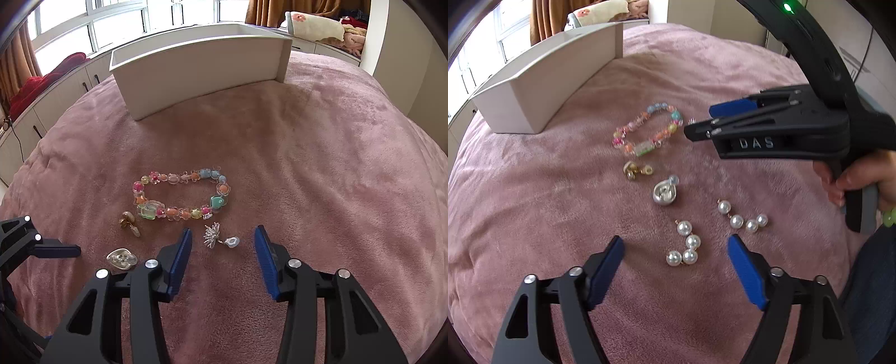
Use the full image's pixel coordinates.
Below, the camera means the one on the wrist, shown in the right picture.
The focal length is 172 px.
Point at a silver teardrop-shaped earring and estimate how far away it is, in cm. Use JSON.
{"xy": [665, 191], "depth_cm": 14.3}
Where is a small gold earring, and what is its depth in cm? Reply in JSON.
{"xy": [634, 169], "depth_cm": 15.1}
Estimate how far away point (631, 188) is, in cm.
14.3
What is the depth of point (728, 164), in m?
0.164
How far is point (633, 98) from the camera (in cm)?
19.9
